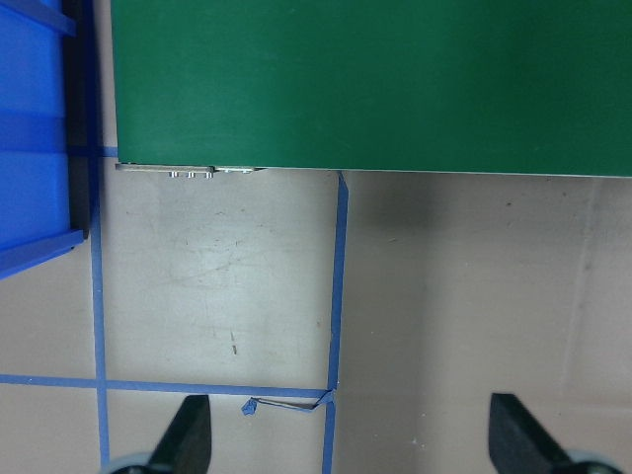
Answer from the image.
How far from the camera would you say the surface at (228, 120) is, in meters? Estimated at 0.364 m.
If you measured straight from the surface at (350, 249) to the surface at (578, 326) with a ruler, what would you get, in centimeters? Straight line: 24.7 cm.
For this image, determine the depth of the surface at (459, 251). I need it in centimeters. Close to 45.3 cm.
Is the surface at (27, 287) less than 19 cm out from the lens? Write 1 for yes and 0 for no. 0
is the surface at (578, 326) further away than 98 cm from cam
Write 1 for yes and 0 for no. 0
